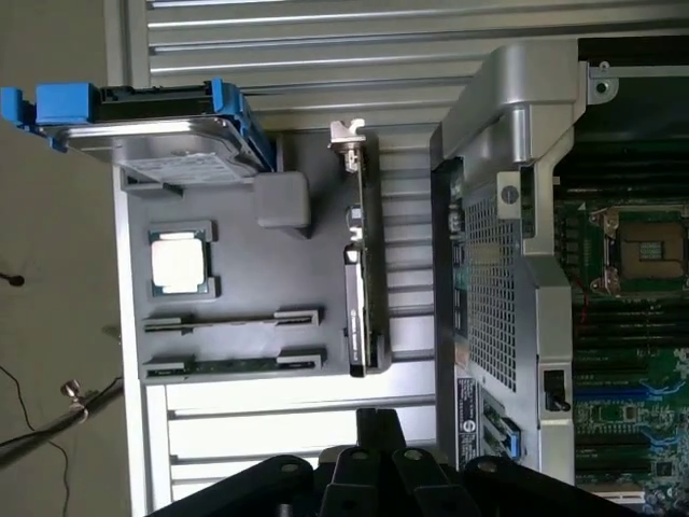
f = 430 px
1. Tell me the distance between the computer case at 506,120 and the surface at 463,310.
around 0.156 m
2. I'm trying to tell which is farther from the camera, the surface at 486,371 or the surface at 539,433.
the surface at 486,371
3. Distance from camera to the computer case at 506,120: does it exceed 0.5 m?
no
4. Need to know how much deeper the surface at 104,428 is than the surface at 578,339.
around 0.860 m
5. Find the depth of the surface at 451,245.
around 0.353 m
6. How far is the surface at 538,228 from where the picture was taken?
around 0.215 m
